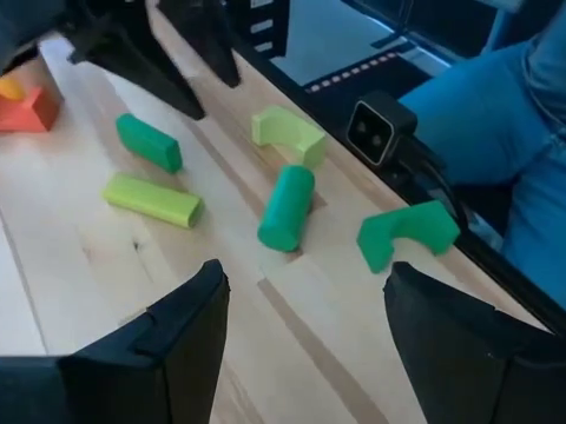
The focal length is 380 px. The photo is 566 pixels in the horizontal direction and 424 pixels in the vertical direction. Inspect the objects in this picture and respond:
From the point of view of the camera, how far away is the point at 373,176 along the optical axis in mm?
328

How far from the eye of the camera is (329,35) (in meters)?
2.02

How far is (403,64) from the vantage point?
1890mm

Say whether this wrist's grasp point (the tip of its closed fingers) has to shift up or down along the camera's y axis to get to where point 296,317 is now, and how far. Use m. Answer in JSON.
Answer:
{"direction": "down", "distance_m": 0.049}

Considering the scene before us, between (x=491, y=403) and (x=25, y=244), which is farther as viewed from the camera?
(x=25, y=244)

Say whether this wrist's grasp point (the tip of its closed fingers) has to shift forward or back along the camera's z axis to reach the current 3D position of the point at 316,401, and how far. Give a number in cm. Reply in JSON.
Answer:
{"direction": "forward", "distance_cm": 11.0}

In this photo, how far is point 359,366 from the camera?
233 millimetres

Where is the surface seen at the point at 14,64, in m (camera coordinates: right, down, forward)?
(-0.138, -0.076, 0.190)

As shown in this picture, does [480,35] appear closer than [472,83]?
No

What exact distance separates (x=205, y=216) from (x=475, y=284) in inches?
7.97

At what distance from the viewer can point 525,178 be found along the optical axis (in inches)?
27.55

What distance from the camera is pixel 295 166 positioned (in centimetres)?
29.2

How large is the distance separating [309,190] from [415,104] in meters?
0.58

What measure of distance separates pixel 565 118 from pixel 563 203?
139 millimetres

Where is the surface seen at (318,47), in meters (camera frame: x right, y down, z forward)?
(0.180, -0.835, 1.947)

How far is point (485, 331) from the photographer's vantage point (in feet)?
0.22

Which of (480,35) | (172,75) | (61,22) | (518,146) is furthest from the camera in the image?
(480,35)

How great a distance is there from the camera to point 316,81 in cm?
176.8

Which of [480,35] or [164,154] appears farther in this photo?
[480,35]

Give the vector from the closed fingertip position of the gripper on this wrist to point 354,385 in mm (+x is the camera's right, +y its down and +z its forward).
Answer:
(36, 83, 117)

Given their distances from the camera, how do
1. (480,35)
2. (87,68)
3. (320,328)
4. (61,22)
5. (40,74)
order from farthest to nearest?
(480,35) > (87,68) > (40,74) > (320,328) > (61,22)

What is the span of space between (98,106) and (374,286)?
0.30 metres

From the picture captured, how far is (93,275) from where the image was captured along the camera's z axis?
26.0cm

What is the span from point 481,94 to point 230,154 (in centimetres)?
58.7

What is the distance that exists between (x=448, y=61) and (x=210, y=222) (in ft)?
6.51

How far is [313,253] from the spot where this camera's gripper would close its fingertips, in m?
0.17

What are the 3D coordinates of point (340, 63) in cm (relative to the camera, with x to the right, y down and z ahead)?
(27.6, -72.7, 187.3)
